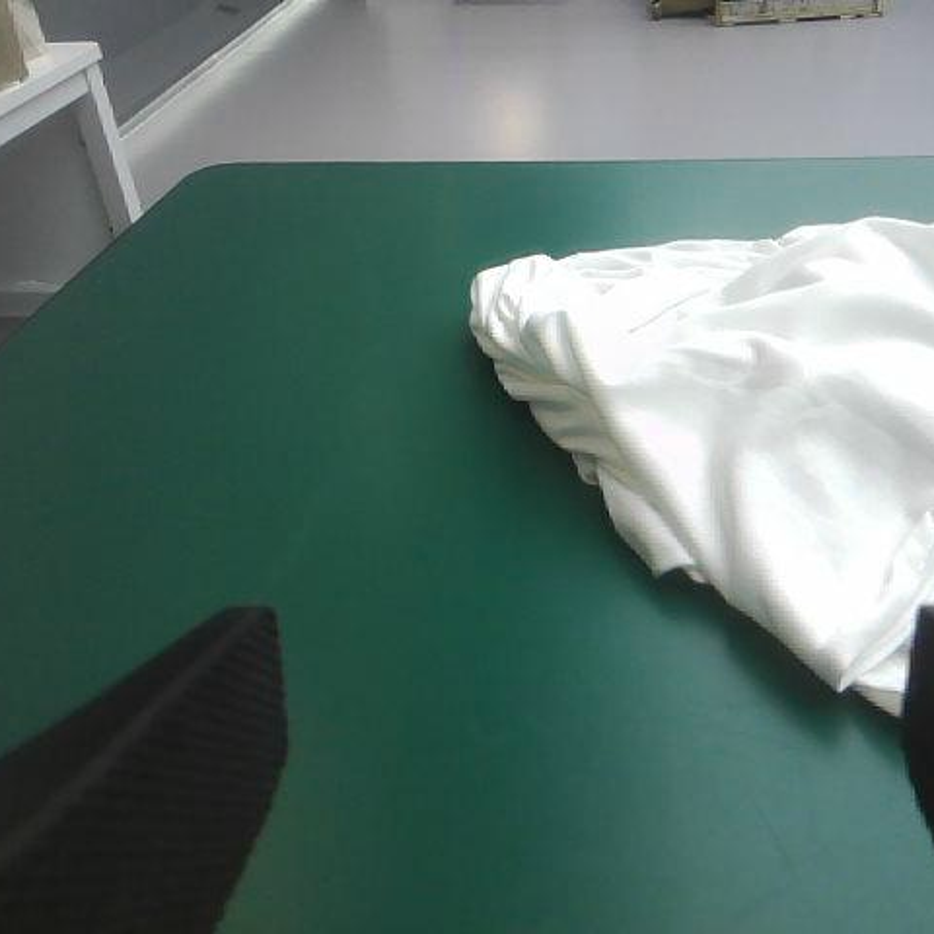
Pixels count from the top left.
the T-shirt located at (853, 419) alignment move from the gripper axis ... right: 4.1 inches, down: 2.5 inches
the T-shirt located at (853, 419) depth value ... 14.9 inches
